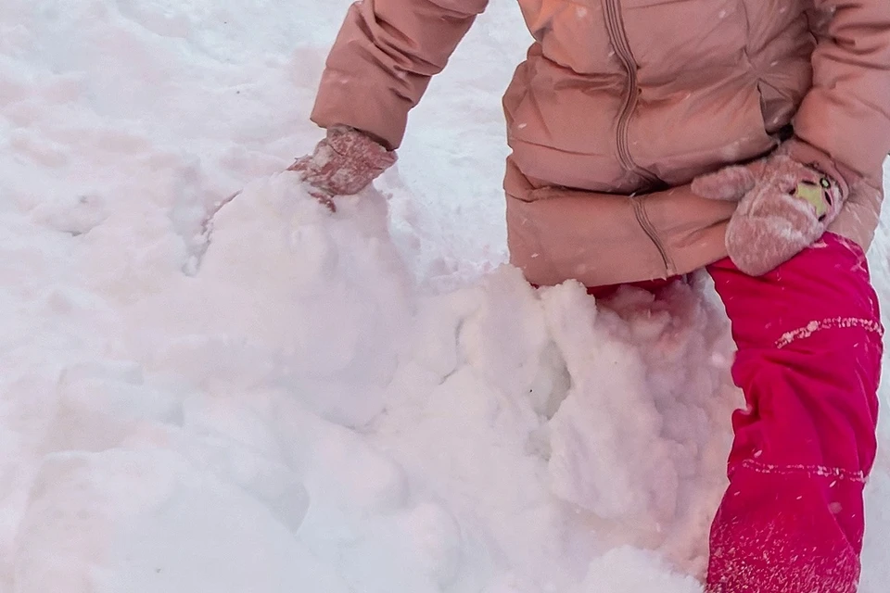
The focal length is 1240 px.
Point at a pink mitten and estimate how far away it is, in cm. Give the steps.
Location: (774, 208)
Edges: (730, 220), (846, 187)
Size in pixels = √((846 - 730)² + (220 - 187)²) = 121 px
True size ≈ 12.0 cm
Distance = focal length × true size / size in pixels = 1240 × 12.0 / 121 = 123.0 cm
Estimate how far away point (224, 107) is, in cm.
160.1
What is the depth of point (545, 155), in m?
1.353
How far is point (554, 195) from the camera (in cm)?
138.3
